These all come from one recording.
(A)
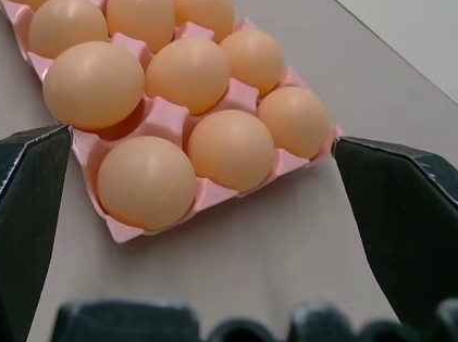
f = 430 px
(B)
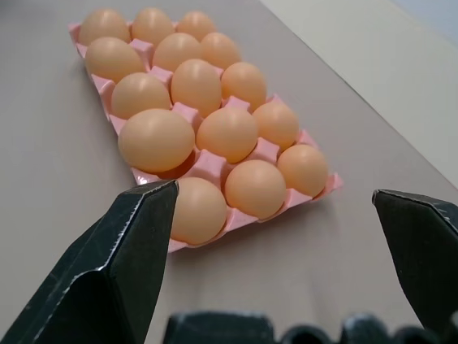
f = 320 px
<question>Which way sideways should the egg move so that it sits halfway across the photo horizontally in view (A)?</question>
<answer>right</answer>
